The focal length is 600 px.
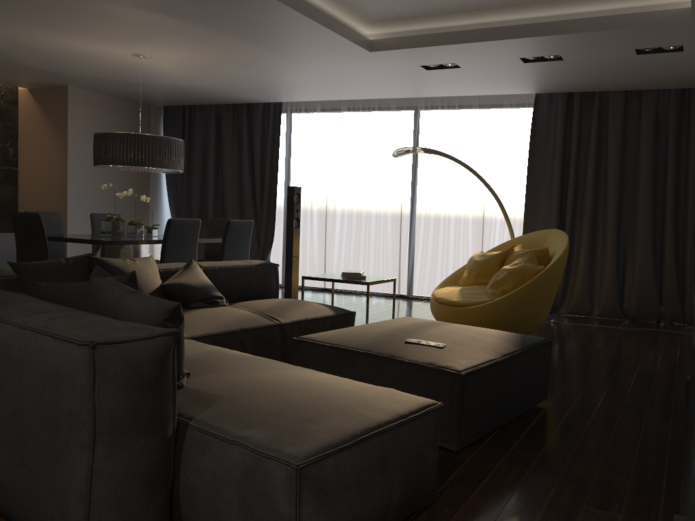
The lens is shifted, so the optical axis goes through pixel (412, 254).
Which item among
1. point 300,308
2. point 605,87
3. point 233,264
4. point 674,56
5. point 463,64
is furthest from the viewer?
point 605,87

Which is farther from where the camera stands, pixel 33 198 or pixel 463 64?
pixel 33 198

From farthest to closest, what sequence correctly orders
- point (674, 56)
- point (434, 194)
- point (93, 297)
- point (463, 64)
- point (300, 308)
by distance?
point (434, 194), point (463, 64), point (674, 56), point (300, 308), point (93, 297)

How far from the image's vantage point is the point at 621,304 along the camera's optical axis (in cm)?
677

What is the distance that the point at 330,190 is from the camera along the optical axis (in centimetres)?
812

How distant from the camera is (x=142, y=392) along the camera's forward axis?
168 cm

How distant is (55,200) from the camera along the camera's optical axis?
7.48 meters

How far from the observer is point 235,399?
1997 millimetres

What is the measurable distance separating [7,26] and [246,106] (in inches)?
138

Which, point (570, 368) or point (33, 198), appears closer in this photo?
point (570, 368)

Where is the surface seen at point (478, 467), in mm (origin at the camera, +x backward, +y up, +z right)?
(-2535, -903, 275)

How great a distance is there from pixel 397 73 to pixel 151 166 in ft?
8.30

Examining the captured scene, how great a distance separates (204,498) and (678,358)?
4.15 metres

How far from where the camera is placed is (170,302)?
6.64 feet

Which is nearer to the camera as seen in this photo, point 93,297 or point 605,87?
point 93,297

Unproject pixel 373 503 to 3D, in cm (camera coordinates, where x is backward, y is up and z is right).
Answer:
(-179, -75, -12)

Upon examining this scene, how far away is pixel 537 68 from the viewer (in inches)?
221

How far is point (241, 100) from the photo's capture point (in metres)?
7.83

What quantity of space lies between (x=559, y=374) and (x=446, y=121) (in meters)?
4.29

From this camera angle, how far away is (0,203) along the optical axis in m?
7.59

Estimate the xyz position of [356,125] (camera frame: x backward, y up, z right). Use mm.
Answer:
(-7915, 1716, -747)

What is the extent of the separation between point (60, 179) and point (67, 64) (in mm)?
1790

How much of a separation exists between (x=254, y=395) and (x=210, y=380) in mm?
231
